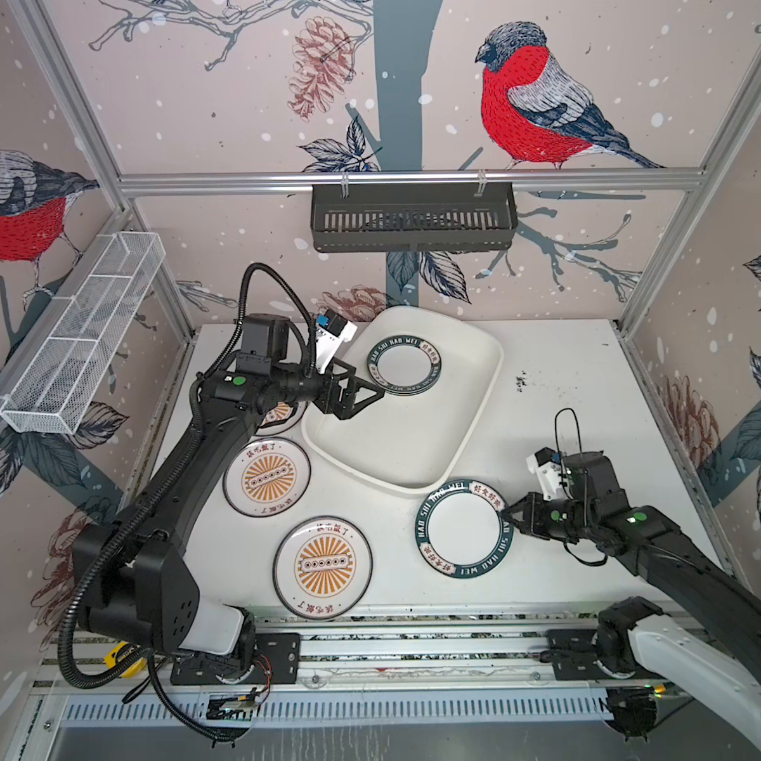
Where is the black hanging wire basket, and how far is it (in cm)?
(371, 221), 107.0 cm
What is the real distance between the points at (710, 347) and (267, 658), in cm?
101.3
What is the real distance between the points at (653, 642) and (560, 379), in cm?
61.4
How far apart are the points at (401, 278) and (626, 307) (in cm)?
60.4
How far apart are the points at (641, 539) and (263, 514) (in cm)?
64.5
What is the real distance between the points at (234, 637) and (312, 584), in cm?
20.2
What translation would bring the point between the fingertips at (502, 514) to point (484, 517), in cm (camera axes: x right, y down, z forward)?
-3.0, 0.8, 0.8
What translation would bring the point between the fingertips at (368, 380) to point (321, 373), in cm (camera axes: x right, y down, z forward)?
-6.8, -1.3, -7.7
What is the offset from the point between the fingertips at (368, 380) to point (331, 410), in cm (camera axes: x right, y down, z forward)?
-5.3, 4.2, -8.0
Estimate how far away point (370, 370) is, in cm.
110.5
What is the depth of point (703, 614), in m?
0.506
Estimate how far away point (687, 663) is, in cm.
55.3
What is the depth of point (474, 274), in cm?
116.5
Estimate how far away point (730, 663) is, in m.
0.535
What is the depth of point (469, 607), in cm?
81.5
